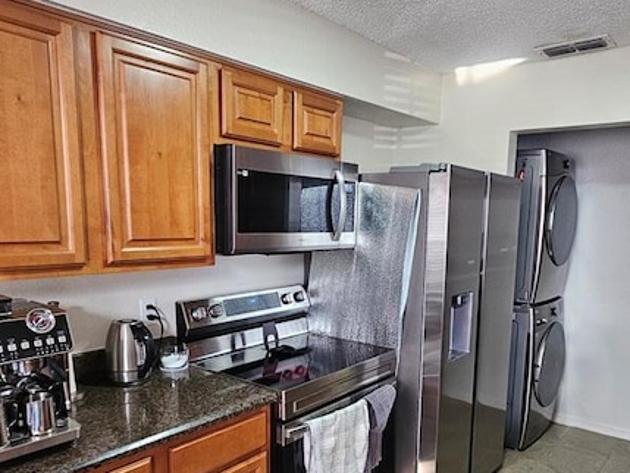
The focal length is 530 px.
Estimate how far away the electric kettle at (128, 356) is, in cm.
200.0
